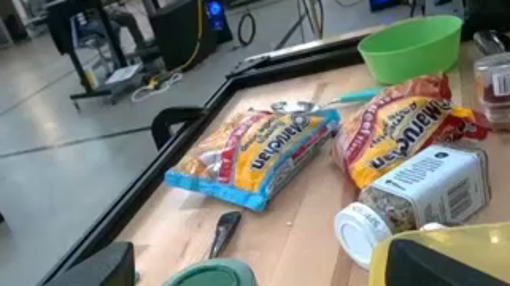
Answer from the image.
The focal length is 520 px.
[request] To set a sponge in the same half of the image as the spice jar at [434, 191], should the robot put it in the right or left half?
[reply] right
[request] Relative to the gripper, which way, left or right in the camera view, is the spice jar's sideways misalignment?
[reply] right
